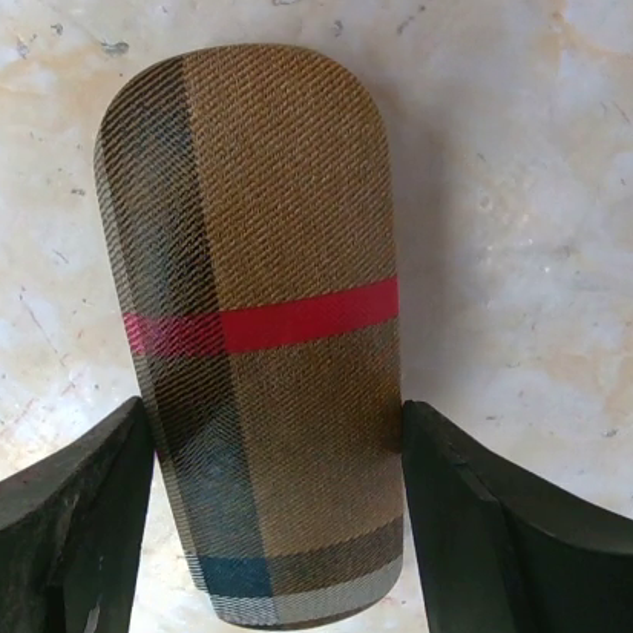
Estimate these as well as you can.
0.13 metres of clearance, enough for the brown plaid case @ (242, 167)?

yes

How long is the brown plaid case @ (242, 167) please? [metres]

about 0.13 metres

Report the depth value at the brown plaid case @ (242, 167). [metres]

about 0.11 metres

